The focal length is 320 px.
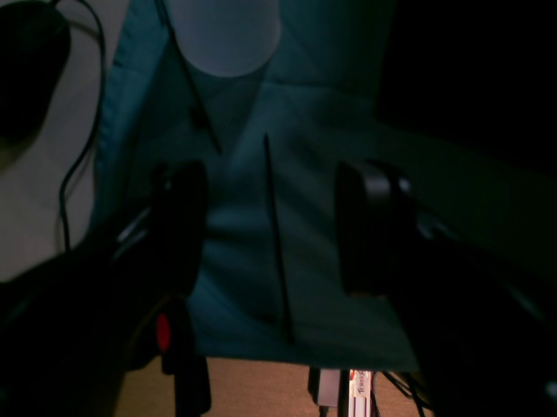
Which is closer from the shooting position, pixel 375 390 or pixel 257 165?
pixel 257 165

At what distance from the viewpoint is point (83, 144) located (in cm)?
24.4

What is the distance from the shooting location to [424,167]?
0.24 meters

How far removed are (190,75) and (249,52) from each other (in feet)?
0.17

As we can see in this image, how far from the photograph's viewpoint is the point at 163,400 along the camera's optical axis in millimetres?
889

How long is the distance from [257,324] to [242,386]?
817mm

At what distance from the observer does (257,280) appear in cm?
22.5

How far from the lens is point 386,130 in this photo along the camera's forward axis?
0.796ft

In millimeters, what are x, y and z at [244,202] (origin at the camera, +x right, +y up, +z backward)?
(-25, 4, -233)

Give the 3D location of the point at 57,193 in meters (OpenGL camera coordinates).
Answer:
(-0.167, 0.011, -0.239)

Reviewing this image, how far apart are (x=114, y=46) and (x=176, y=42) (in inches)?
2.04

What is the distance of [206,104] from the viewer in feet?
0.80

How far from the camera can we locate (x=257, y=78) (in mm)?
248

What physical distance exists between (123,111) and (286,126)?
0.12m

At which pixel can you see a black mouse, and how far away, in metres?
(8, 66), 0.227 metres

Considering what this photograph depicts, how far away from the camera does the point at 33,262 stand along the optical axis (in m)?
0.23

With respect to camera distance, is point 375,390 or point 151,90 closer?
point 151,90

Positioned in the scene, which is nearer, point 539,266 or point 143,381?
point 539,266
